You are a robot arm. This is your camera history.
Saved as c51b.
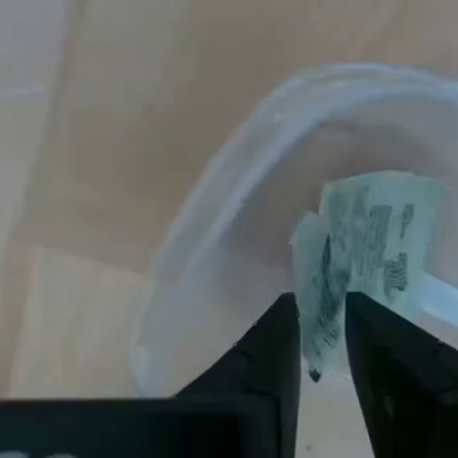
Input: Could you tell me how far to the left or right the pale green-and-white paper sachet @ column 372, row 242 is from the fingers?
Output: Just about 1.4 centimetres right.
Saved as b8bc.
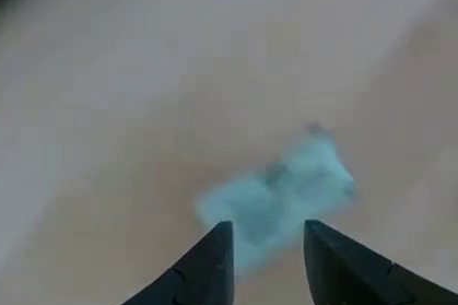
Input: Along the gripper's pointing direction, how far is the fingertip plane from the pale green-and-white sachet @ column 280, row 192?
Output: The pale green-and-white sachet @ column 280, row 192 is 2.7 centimetres ahead.
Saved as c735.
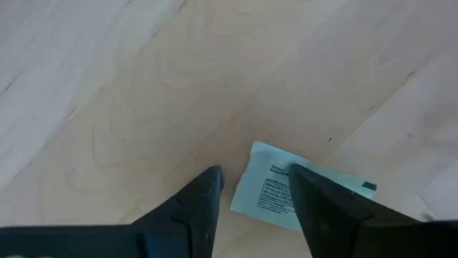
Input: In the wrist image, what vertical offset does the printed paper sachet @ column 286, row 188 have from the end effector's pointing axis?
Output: Jog 0.4 centimetres down.
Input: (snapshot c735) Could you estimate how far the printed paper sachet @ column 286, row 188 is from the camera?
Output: Maybe 10.3 centimetres.
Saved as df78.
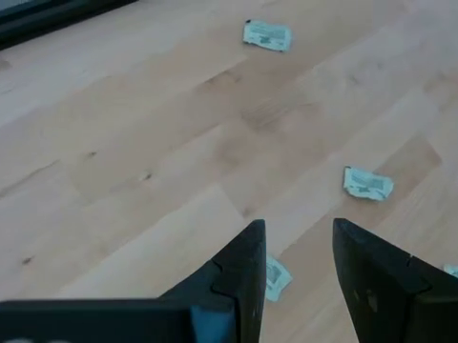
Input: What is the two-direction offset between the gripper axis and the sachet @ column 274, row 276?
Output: You'd go 0.5 centimetres left and 12.9 centimetres down.
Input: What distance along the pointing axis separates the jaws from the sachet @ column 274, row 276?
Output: 13.8 centimetres or so.
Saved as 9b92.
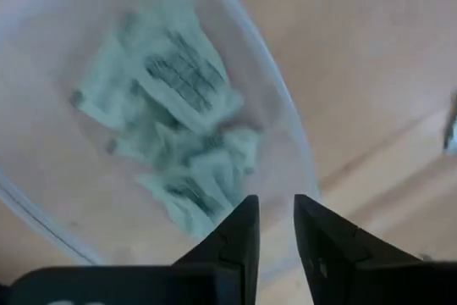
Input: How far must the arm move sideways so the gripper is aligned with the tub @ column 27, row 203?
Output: It comes to 12.0 centimetres left.
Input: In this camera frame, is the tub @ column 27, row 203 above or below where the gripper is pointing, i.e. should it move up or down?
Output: Down, toward the tub @ column 27, row 203.
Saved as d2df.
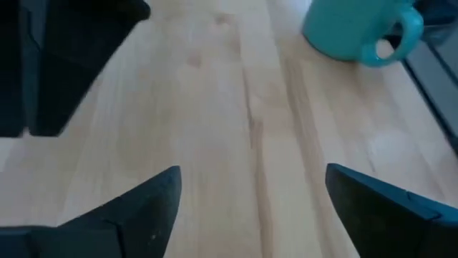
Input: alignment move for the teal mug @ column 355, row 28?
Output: Adjust 12.8 centimetres right and 7.5 centimetres up.
